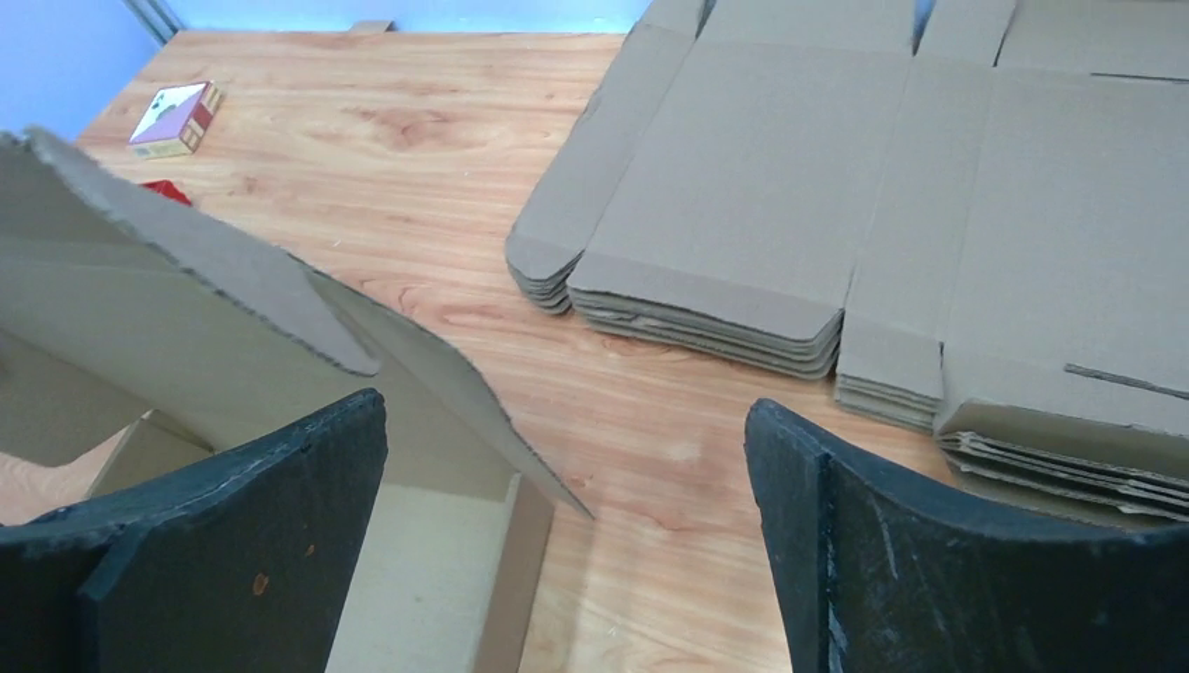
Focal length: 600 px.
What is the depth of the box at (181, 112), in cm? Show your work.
Real span ≈ 9.6 cm
Edge pixels: (154, 157), (199, 83)
Apparent span = sqrt((199 - 154)^2 + (157 - 83)^2) = 87 px
Depth = focal length * real span / apparent span = 600 * 9.6 / 87 = 66.2 cm
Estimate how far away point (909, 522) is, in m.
0.072
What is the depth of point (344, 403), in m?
0.132
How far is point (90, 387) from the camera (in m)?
0.337
